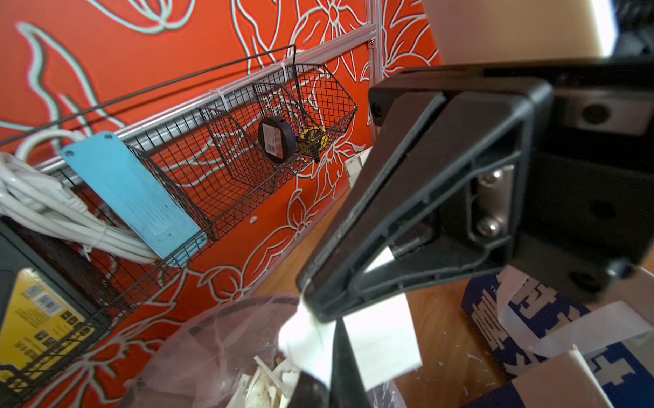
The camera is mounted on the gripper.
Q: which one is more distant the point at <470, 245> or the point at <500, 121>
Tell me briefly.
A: The point at <470, 245> is further away.
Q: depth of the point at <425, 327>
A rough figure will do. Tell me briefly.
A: Roughly 450 mm from the viewpoint.
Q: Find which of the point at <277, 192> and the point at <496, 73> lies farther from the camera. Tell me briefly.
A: It would be the point at <277, 192>.
